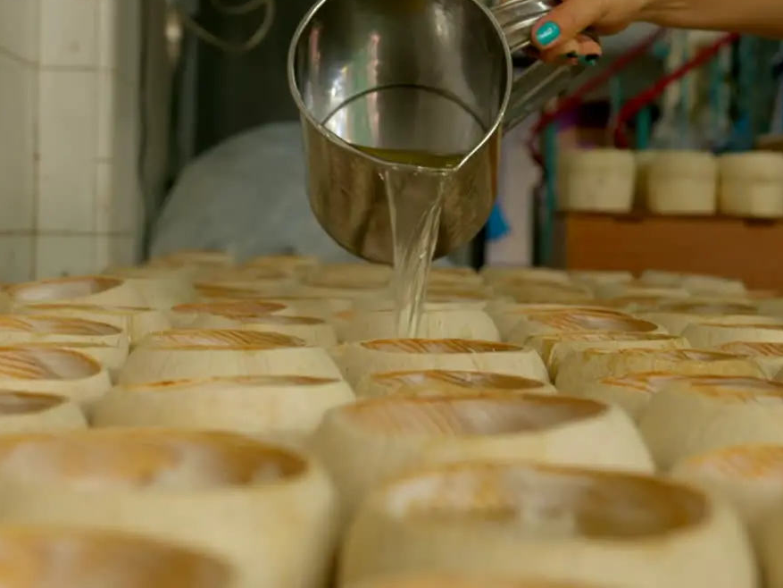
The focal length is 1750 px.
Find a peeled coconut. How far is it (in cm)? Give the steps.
Location: (470, 434)
Opposite edges: (310, 441), (636, 432)
Apparent size = sqrt((636 - 310)^2 + (441 - 432)^2) = 326 px
Actual size: about 11.0 cm
Depth = focal length * actual size / apparent size = 1750 * 11.0 / 326 = 59.0 cm
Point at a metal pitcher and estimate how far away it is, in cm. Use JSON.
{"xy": [412, 98], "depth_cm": 98.0}
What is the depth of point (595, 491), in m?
0.56
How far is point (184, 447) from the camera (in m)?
0.58
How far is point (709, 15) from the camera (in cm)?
113.3
